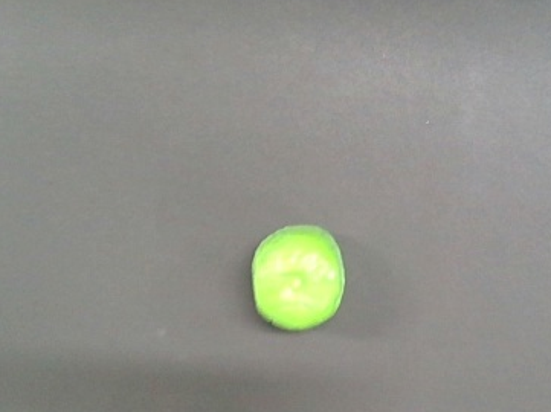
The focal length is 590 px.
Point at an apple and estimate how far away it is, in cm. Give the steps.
Location: (298, 280)
Endpoints: (294, 225), (302, 330)
Size in the image = √((302 − 294)² + (330 − 225)²) = 105 px
Physical size ≈ 7.2 cm
Distance from the camera = focal length × physical size / size in the image = 590 × 7.2 / 105 = 40.5 cm
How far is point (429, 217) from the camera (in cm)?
45.4
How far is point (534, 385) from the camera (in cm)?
47.0
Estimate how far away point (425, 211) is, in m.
0.454
